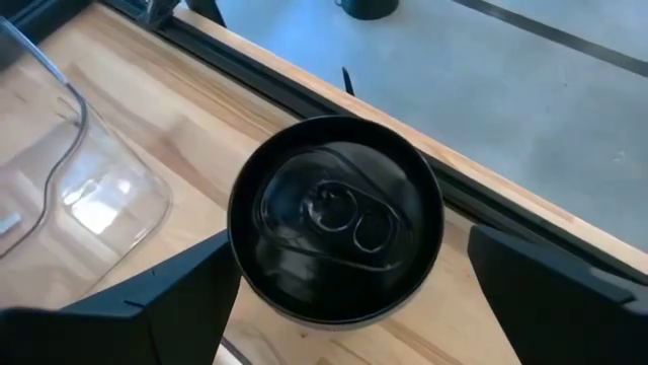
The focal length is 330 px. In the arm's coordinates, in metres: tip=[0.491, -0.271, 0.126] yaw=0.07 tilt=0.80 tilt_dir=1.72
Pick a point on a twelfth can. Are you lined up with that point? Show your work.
Twelfth can: at (336, 217)
Where the gripper would land, going straight down: (361, 238)
Gap right in the image ≈ -0.006 m
Gap up in the image ≈ -0.003 m
Image right, in the arm's axes = (cos(yaw), sin(yaw)) = (cos(0.07), sin(0.07)) = (0.998, 0.070)
Image up, in the arm's axes = (-sin(yaw), cos(yaw)) = (-0.070, 0.998)
Move = gap right * image right + gap up * image up = -0.006 * (0.998, 0.070) + (-0.003) * (-0.070, 0.998) = (-0.006, -0.003) m
Target = tip + move = (0.491, -0.271) + (-0.006, -0.003) = (0.485, -0.274) m
Distance to move = sqrt((-0.006)^2 + (-0.003)^2) = 0.007 m
Lined up (within 0.02 m)? 0.007 < 0.02, so yes
